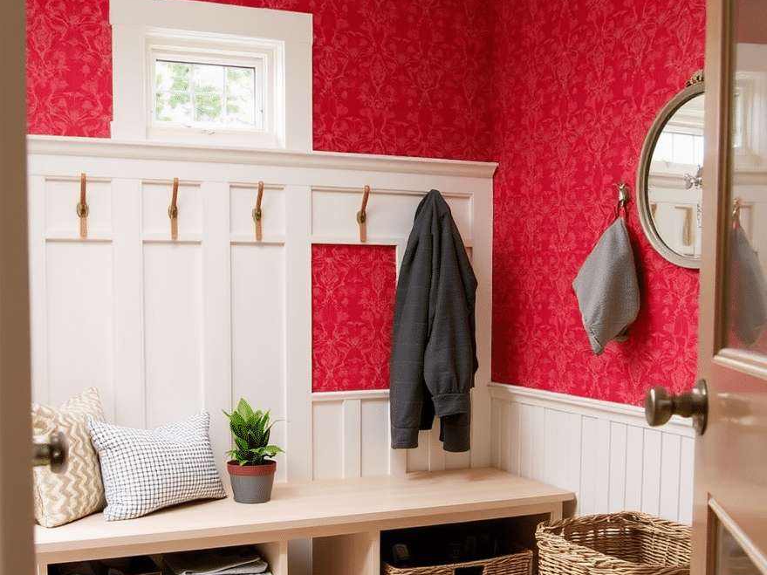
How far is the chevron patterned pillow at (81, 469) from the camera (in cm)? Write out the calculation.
Opposite edges: (69, 399), (71, 521)
True size ≈ 34.7 cm
Apparent size = √((71 − 69)² + (521 − 399)²) = 122 px
Focal length ≈ 950 px
Distance = focal length × true size / apparent size = 950 × 34.7 / 122 = 270.2 cm
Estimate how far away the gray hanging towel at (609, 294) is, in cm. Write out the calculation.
Opposite edges: (620, 217), (596, 354)
True size ≈ 40.8 cm
Apparent size = √((620 − 596)² + (354 − 217)²) = 139 px
Distance = focal length × true size / apparent size = 950 × 40.8 / 139 = 278.8 cm
